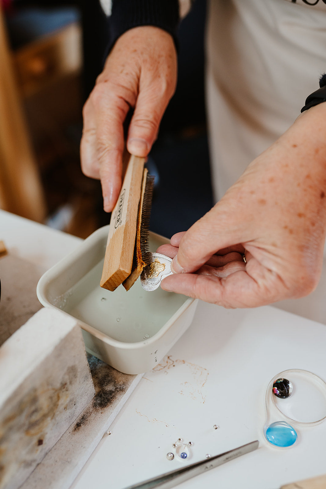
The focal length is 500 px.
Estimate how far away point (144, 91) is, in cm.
51.1
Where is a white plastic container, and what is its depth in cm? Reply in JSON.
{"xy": [115, 311], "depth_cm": 43.0}
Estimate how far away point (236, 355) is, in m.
0.43
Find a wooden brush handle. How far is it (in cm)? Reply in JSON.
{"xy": [123, 227], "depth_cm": 41.7}
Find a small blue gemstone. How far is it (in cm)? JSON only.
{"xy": [281, 434], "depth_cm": 37.8}
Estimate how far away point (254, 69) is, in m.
0.57
